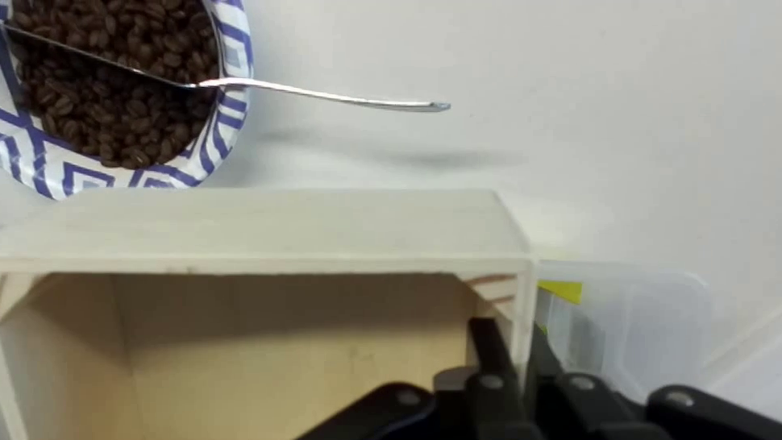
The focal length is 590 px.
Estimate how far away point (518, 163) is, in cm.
32.4
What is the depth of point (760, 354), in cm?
36.0
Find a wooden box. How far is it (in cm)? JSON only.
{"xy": [197, 315], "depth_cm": 20.4}
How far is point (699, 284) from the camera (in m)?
0.346
